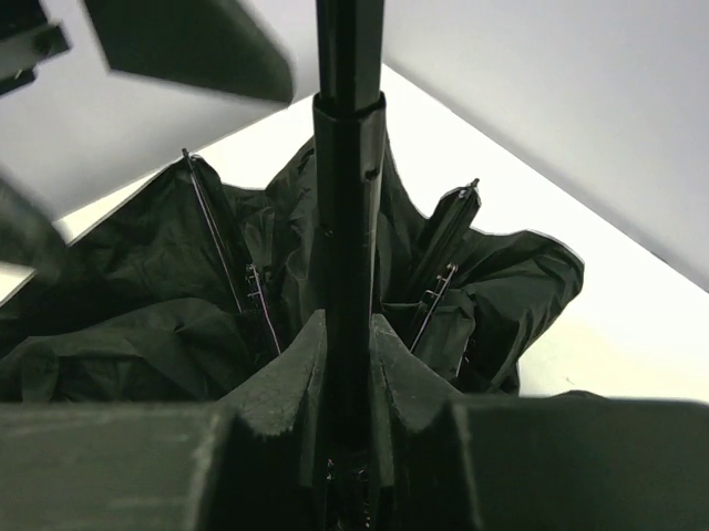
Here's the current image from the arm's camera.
**Question:** Is the camera more than 7 cm away from point (131, 72)? Return a boolean.
**Answer:** true

**Question:** What's the z-distance of point (650, 82) from the camera? Roughly is fine.
**Answer:** 48 cm

**Question:** What is the distance between point (131, 72) and point (523, 116), measured point to point? Roughly is fine.
**Answer:** 58 cm

**Question:** Depth ordering question: point (523, 116) in front of point (338, 372) relative to the camera? Return a boolean.
**Answer:** false

**Question:** Which one is farther, camera-wise: point (28, 217) or point (86, 74)?
**Answer:** point (86, 74)

**Question:** what's the real distance point (28, 217) to point (338, 372)
Roughly is fine.
**Answer:** 6 cm

**Question:** Give the 3D distance separating point (581, 257) and point (650, 82). Roughly is fine.
**Answer:** 20 cm

